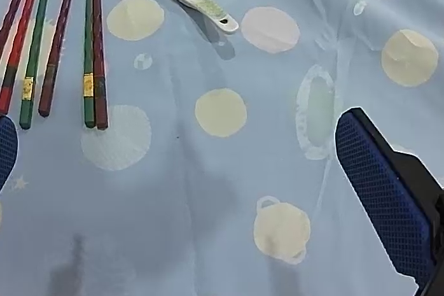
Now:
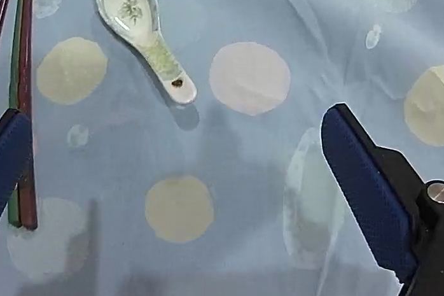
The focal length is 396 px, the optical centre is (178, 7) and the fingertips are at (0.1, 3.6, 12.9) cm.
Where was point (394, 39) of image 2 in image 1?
[375, 13]
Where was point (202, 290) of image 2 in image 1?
[238, 171]
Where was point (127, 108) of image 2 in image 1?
[181, 43]
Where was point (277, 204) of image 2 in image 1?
[292, 112]
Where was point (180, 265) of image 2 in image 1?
[221, 152]
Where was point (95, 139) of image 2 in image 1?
[156, 63]
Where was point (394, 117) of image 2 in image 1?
[374, 63]
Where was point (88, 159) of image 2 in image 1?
[150, 77]
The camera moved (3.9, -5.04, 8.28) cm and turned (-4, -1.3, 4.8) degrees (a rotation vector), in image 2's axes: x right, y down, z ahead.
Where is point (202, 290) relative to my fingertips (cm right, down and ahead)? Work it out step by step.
In image 1: (238, 171)
Lens distortion: too large to triangulate
Depth by eye ≈ 14.9 cm
Right of the camera ≈ 1.1 cm
Down from the camera ≈ 13.1 cm
From the fingertips = (right, down, depth) - fingertips = (1.1, 13.1, 14.9) - (0.1, 3.6, 12.9) = (1.0, 9.5, 2.0) cm
Between the fingers? no
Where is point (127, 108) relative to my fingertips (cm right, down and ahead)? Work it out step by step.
In image 1: (181, 43)
Lens distortion: small
With the camera's turn undone = (181, 43) rotated by (4, 1.3, -4.8) degrees = (192, 15)
Parallax in y = 15 - 108 = -93 px
Pixels from centre = 15 - 7 = 8 px
Depth = (focal length * move down - pixels from centre * move ahead) / parallax = (396 * (-5.04) - 8 * 8.28) / (-93) = (-1995.84 - 66.24) / (-93) = -2062.08 / (-93) = 22.2 cm
Right of the camera ≈ -2.9 cm
Down from the camera ≈ 5.9 cm
From the fingertips = (right, down, depth) - fingertips = (-2.9, 5.9, 22.2) - (0.1, 3.6, 12.9) = (-3.0, 2.3, 9.3) cm
Between the fingers? no
